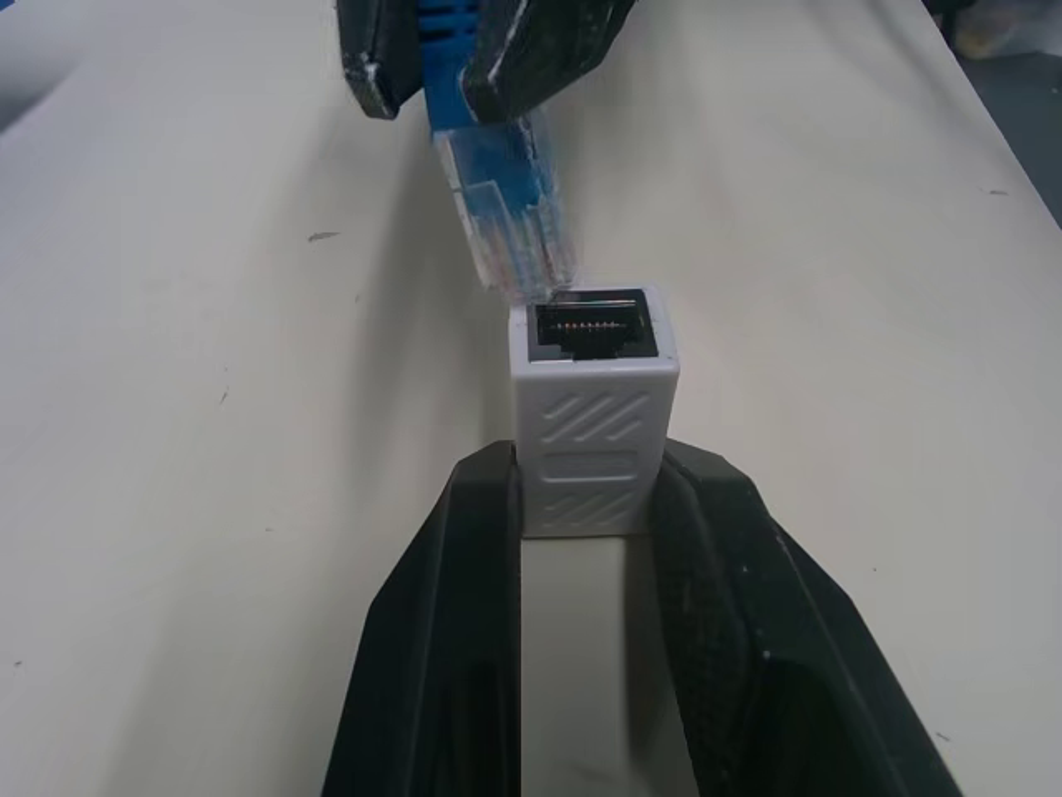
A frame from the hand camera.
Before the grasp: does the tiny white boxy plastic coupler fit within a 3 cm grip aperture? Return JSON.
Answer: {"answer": true}
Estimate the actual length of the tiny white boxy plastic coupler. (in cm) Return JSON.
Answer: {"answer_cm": 4}
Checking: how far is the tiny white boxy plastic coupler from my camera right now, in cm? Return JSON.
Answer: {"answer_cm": 8}
